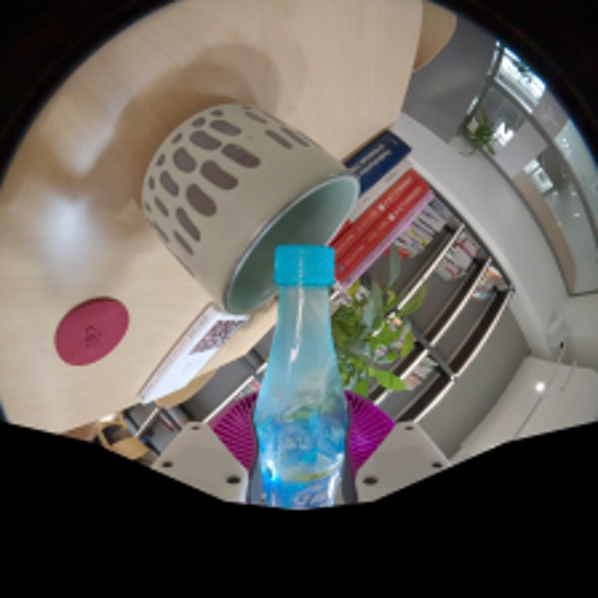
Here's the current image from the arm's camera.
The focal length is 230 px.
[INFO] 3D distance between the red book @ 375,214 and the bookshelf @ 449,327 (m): 2.07
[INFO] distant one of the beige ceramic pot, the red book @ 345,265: red book
